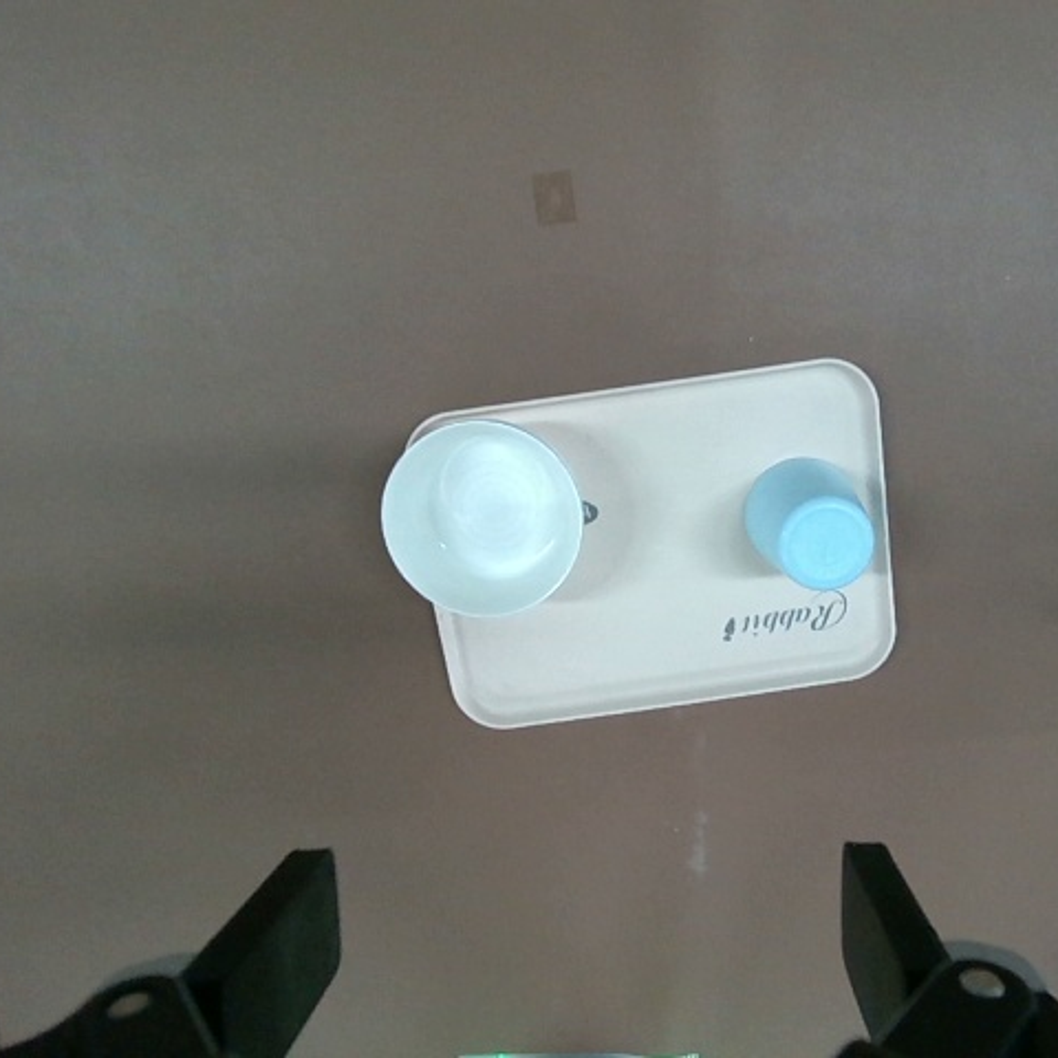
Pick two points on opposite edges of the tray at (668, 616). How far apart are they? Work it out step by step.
Real size ~ 22.1 cm
Edge pixels: (640, 387), (685, 703)
Size in the image = sqrt((685 - 640)**2 + (703 - 387)**2) = 319 px
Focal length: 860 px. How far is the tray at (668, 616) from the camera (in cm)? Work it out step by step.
Distance from the camera = focal length * real size / size in the image = 860 * 22.1 / 319 = 59.6 cm
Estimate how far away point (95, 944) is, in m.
0.64
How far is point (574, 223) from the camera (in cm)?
52.6
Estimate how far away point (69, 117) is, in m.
0.51
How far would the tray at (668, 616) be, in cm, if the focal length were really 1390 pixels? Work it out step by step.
Distance from the camera = focal length * real size / size in the image = 1390 * 22.1 / 319 = 96.3 cm
